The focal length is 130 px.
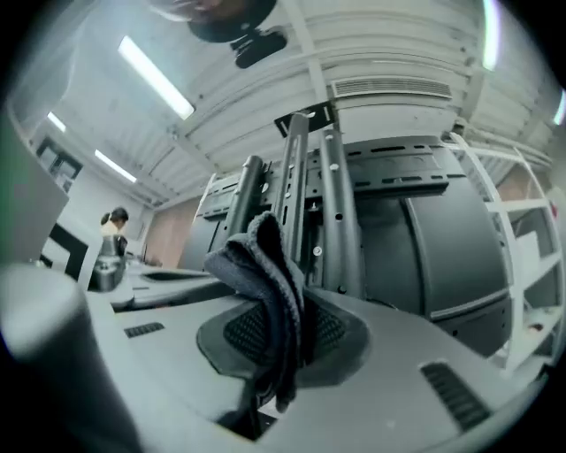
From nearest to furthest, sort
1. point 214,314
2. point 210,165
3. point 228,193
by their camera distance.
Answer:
1. point 214,314
2. point 228,193
3. point 210,165

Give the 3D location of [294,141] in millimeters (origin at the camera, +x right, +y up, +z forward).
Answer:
(24, 248, 366)

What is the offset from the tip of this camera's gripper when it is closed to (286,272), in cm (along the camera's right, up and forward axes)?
(0.7, 2.2, -2.5)

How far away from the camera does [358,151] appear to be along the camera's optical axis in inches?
10.01

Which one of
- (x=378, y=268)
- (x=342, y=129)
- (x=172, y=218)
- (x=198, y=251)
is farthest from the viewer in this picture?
(x=172, y=218)

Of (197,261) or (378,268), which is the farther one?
(197,261)

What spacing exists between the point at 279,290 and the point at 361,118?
1548mm

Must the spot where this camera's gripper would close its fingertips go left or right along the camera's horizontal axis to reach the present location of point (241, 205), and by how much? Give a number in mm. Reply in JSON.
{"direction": "left", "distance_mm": 89}

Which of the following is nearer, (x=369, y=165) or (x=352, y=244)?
(x=352, y=244)

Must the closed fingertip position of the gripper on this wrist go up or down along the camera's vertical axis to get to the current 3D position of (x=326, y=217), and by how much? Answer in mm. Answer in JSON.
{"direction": "up", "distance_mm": 62}

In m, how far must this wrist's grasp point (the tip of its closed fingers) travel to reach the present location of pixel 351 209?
0.135

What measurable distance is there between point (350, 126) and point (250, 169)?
4.397 feet

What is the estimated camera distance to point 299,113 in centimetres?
42.8

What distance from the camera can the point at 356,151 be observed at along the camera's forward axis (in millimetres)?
256

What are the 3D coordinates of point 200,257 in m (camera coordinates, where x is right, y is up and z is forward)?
(-0.333, -0.134, 0.462)

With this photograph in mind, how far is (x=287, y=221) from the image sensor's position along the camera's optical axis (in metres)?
0.256

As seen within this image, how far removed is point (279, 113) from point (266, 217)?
72.18 inches

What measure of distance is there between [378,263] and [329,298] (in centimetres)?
21.1

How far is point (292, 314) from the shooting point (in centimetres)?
7.8

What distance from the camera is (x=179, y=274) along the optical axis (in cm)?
12.6

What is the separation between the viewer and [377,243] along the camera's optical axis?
0.789 feet

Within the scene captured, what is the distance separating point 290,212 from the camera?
0.261 metres

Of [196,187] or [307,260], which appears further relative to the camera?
[196,187]

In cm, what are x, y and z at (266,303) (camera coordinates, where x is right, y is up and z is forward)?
(-1.3, -5.4, 8.1)

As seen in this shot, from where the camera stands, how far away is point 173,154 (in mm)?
2000

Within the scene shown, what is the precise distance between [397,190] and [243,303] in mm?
279

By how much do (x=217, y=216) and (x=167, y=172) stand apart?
11.801ft
